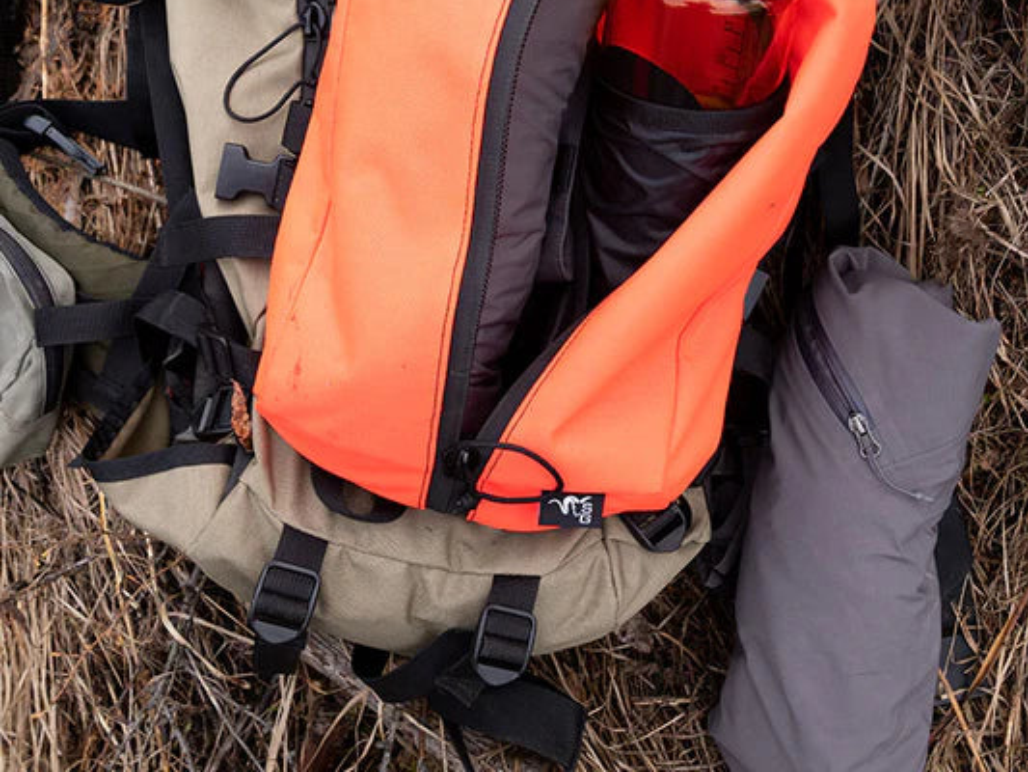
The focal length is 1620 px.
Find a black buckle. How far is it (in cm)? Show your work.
Position in the image: (504, 643)
Opposite edges: (492, 686), (512, 608)
Size in the image = √((512 − 492)² + (686 − 608)²) = 81 px
True size ≈ 3.9 cm
Depth = focal length × true size / size in the image = 1620 × 3.9 / 81 = 78.0 cm
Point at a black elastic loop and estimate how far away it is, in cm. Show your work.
Position in the image: (514, 450)
Opposite edges: (454, 448), (566, 489)
Size in the image = √((566 − 454)² + (489 − 448)²) = 119 px
True size ≈ 5.4 cm
Depth = focal length × true size / size in the image = 1620 × 5.4 / 119 = 73.5 cm
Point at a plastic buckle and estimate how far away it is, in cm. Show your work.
Position in the image: (284, 597)
Opposite edges: (270, 645), (296, 564)
Size in the image = √((296 − 270)² + (645 − 564)²) = 85 px
True size ≈ 4.1 cm
Depth = focal length × true size / size in the image = 1620 × 4.1 / 85 = 78.1 cm
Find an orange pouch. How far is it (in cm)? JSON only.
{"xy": [492, 180], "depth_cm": 72.1}
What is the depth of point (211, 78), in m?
0.825
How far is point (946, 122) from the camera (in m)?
0.879
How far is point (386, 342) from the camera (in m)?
0.731
